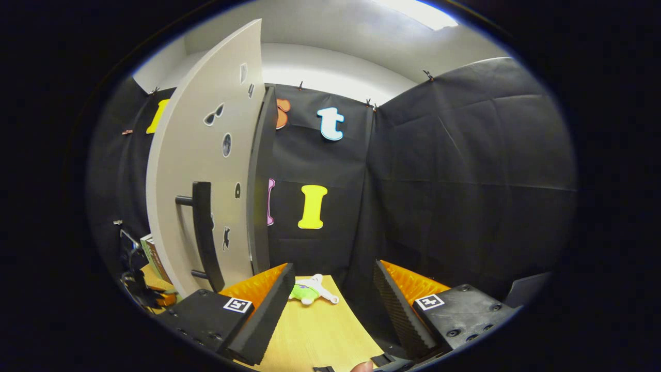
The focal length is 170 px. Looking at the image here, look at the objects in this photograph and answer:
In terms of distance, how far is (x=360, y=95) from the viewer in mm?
1195

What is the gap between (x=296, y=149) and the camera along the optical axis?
1003 millimetres

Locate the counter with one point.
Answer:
(315, 336)

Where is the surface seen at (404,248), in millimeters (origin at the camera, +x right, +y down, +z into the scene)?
(389, 351, 773)

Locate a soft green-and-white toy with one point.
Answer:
[310,292]

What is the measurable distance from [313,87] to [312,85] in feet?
0.08

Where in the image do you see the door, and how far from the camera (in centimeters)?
(206,170), 17.9 centimeters

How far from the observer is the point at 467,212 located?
18.77 inches

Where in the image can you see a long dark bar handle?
(204, 232)

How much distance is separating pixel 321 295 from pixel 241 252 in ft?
1.65

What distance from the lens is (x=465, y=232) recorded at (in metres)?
0.47

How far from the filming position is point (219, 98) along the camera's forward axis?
6.30 inches

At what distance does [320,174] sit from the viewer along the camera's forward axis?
3.548 ft

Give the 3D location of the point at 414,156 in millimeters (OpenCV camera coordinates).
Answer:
(444, -203, 788)

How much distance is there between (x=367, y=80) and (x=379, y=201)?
1.25 metres

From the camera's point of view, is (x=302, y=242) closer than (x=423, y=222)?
No

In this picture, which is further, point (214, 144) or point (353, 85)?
point (353, 85)

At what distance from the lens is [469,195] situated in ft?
1.56

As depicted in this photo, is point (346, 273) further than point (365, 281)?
Yes

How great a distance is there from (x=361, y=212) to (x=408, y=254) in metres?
0.53

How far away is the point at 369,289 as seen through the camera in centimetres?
97.9
